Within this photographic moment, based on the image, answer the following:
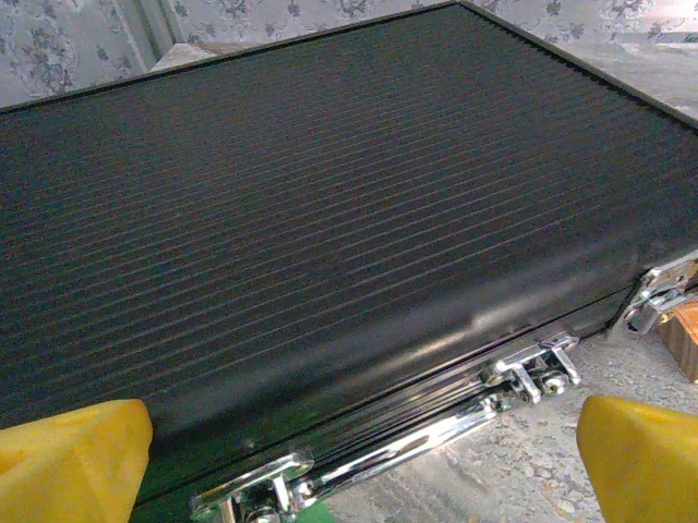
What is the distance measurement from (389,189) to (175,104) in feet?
0.385

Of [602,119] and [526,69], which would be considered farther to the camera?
[526,69]

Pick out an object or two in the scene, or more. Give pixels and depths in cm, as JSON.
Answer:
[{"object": "case", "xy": [328, 218], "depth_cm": 13.5}]

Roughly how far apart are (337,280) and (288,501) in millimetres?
62

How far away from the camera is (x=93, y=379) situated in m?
0.106

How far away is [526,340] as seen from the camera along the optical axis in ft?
0.425

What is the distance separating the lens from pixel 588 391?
165 millimetres

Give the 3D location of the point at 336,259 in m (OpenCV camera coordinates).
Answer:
(-0.005, -0.001, 0.124)

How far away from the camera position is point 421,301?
0.369 ft

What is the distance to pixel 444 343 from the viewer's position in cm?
11.2

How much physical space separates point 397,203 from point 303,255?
0.115ft

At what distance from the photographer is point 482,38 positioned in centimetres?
21.3

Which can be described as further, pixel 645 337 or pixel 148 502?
pixel 645 337

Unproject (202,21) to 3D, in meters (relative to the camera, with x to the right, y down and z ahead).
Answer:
(-0.149, -0.236, 0.414)

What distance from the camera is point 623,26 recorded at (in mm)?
359

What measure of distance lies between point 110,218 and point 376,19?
0.184 meters

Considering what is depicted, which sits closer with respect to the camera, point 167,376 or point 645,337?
point 167,376

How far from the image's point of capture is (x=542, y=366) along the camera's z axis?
13.9cm
